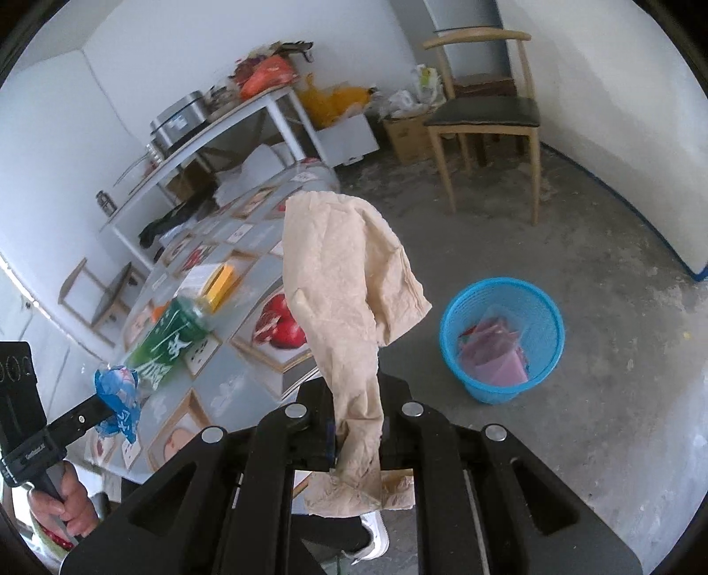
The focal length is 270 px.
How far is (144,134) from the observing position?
1689mm

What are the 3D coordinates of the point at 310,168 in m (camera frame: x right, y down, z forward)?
(-0.103, -0.320, 0.650)

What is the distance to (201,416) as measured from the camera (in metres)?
0.25

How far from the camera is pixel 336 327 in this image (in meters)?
0.09

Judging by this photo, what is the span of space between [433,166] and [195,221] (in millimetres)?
1345

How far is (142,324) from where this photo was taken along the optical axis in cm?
48.4

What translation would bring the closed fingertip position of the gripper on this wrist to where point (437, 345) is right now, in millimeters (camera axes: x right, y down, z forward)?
(240, 110, 587)

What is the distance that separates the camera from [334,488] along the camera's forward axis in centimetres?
7.1

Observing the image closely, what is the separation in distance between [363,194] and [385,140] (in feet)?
1.93

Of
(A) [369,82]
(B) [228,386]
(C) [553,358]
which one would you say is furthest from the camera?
(A) [369,82]

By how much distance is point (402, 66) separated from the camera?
1577 mm

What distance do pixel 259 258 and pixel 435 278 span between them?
622mm

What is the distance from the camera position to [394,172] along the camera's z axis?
146.2 cm

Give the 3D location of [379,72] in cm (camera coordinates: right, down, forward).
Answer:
(22.7, -172.6, 162.0)

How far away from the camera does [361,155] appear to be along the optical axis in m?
1.67

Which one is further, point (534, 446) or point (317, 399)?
point (534, 446)

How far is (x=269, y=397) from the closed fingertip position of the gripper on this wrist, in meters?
0.14

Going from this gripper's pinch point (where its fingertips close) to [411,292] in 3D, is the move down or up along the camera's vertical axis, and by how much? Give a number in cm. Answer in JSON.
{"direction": "up", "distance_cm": 3.6}

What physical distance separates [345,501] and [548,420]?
0.65 metres

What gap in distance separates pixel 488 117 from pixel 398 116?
802mm

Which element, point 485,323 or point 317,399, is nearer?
point 317,399

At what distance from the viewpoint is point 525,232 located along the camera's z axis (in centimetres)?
82.9

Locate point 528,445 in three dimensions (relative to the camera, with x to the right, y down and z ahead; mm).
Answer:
(406, 350, 448)

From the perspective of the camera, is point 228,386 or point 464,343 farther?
point 464,343

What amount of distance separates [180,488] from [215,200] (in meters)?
1.70

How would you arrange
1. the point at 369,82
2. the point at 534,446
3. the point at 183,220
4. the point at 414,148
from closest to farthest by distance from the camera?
1. the point at 534,446
2. the point at 183,220
3. the point at 414,148
4. the point at 369,82

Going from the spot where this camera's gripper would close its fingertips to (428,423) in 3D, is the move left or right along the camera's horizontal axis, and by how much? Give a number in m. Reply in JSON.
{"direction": "right", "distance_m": 0.020}
